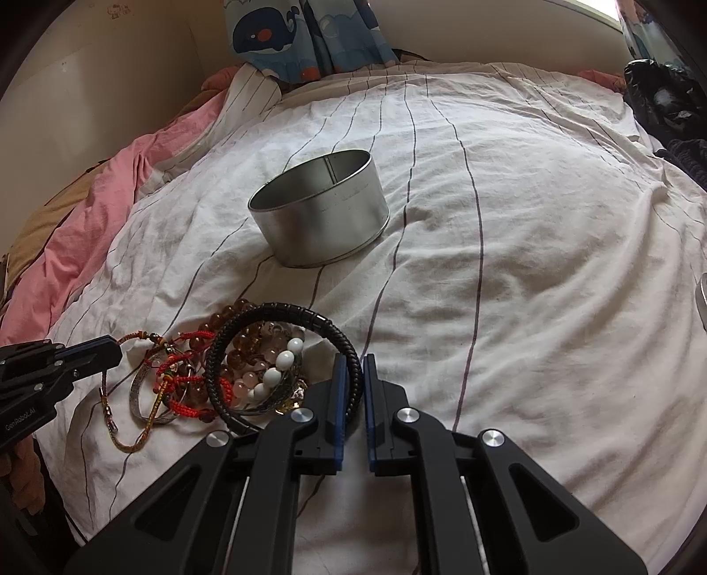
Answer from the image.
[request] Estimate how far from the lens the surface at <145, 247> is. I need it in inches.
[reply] roughly 10.4 inches
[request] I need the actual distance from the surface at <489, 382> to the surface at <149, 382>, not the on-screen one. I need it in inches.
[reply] roughly 8.2 inches
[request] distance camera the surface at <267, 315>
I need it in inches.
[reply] roughly 5.0 inches
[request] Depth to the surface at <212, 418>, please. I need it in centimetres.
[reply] roughly 11.7 centimetres
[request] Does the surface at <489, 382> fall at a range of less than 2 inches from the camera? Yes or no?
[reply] no
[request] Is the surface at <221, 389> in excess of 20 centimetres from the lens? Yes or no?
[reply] no
